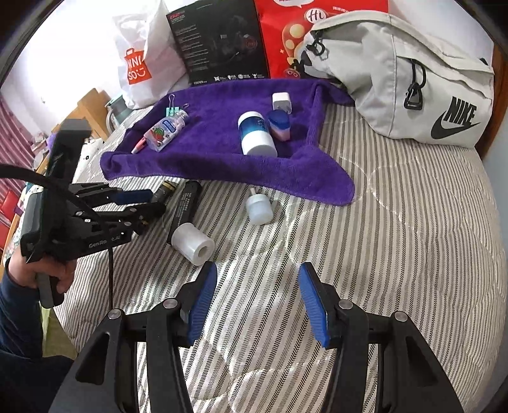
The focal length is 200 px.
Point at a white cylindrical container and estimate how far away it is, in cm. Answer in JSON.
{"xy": [254, 135], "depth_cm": 19.8}
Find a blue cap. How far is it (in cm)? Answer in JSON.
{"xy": [277, 116], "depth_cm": 21.1}
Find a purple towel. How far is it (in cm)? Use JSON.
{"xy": [305, 171], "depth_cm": 17.1}
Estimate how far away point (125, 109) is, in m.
0.468
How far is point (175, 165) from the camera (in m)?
0.223
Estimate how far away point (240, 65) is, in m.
0.329
